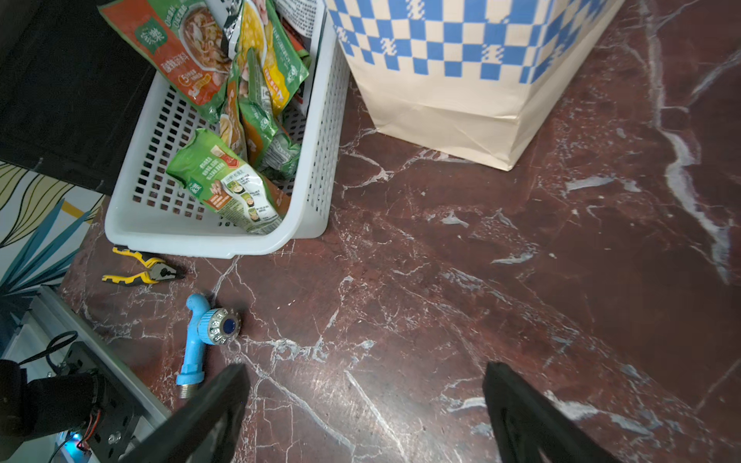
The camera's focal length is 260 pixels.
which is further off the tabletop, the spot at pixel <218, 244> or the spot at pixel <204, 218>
the spot at pixel <218, 244>
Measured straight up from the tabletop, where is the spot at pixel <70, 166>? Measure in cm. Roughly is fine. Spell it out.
ten centimetres
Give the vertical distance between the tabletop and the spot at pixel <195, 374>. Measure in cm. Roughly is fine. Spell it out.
two centimetres
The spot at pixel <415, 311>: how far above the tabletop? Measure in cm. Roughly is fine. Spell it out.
zero centimetres
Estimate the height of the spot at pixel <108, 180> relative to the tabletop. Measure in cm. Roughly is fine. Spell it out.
six centimetres
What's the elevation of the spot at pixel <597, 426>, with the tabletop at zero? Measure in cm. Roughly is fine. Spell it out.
zero centimetres
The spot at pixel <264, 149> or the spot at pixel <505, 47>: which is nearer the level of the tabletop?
the spot at pixel <264, 149>
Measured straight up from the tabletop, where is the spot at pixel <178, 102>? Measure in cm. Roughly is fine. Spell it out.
eight centimetres
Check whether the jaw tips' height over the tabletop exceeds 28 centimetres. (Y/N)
N
